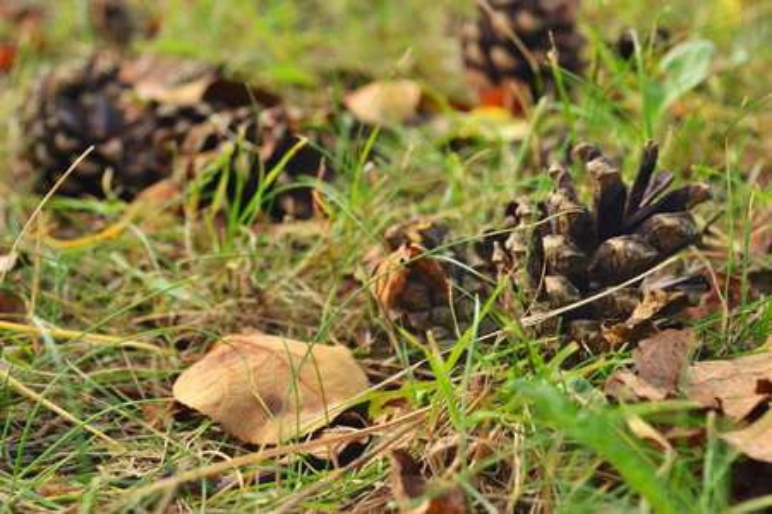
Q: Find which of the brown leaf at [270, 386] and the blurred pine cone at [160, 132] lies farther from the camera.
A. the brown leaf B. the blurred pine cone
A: B.
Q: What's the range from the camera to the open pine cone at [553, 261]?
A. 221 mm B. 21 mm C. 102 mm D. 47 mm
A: A.
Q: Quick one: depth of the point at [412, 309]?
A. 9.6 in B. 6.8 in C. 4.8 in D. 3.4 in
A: A.
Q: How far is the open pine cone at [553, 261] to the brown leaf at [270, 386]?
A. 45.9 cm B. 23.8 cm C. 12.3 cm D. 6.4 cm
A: D.
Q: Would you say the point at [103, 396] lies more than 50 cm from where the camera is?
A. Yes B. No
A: B.
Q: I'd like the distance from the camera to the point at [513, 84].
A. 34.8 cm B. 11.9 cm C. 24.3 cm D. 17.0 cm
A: A.
